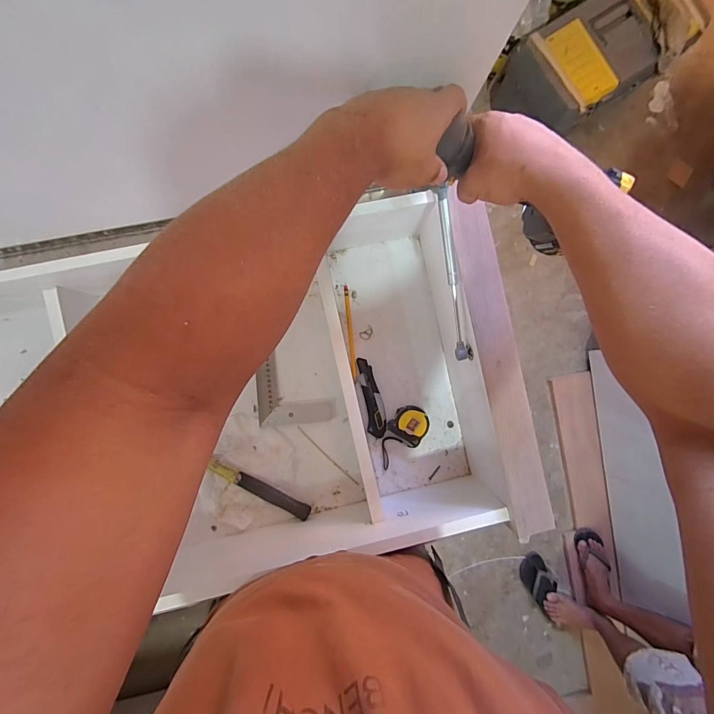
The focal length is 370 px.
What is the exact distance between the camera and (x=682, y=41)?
1.047 m

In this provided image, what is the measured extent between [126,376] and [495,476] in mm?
681

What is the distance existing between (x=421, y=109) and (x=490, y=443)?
584mm

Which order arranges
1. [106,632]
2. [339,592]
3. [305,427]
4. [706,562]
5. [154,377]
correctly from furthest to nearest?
[305,427] → [339,592] → [706,562] → [154,377] → [106,632]

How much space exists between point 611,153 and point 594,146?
0.222 ft

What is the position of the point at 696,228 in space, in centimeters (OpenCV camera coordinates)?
(131.2, -49.7, 136.0)

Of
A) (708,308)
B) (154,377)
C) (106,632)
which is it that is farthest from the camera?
(708,308)

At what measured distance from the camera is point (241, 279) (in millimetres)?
184

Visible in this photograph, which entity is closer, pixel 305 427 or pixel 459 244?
pixel 459 244

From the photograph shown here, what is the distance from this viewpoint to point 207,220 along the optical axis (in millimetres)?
190

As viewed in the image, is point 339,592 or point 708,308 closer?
point 708,308

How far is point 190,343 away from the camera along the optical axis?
0.170 metres

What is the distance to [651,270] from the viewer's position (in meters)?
0.244

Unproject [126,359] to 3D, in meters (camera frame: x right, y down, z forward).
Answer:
(-0.092, 0.001, 0.154)

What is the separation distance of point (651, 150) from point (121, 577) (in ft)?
6.406

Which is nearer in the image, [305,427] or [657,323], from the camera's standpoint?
[657,323]

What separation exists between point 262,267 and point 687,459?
0.295 m

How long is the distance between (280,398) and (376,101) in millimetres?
537

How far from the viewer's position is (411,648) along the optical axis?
10.21 inches

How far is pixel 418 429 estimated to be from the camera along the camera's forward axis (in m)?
0.693

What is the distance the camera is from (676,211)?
1375 millimetres

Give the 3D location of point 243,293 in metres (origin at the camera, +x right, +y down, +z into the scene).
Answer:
(-0.056, -0.032, 0.185)

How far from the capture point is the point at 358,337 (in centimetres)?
71.9
